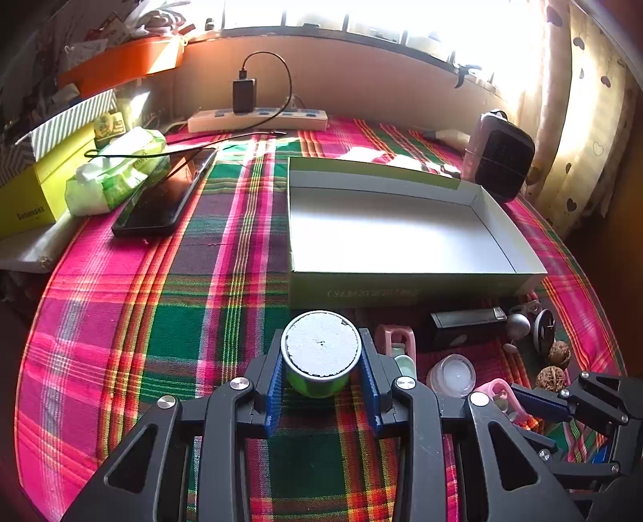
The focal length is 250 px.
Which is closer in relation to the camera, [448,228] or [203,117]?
[448,228]

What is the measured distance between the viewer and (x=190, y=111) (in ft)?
1.428

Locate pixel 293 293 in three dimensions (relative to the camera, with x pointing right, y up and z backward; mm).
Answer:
(-16, -12, -138)

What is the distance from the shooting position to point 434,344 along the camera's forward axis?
0.436 feet

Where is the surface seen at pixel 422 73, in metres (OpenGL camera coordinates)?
(0.241, 0.473, -0.408)

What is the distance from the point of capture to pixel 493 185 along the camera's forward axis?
0.295m

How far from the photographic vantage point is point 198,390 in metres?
0.111

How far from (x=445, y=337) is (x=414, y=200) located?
0.176 m

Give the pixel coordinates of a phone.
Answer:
(160,197)

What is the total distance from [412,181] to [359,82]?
0.388 m

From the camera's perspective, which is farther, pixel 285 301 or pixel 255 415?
pixel 285 301

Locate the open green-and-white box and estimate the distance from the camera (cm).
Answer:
[402,229], 21.8 cm

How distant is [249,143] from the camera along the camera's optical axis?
1.038ft

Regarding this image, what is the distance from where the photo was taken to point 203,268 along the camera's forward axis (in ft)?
0.536

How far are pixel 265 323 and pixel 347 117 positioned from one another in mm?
521

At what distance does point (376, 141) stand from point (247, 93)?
0.808 feet

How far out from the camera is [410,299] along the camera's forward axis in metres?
0.154

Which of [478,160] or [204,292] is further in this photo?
[478,160]

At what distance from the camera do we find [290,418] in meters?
0.110
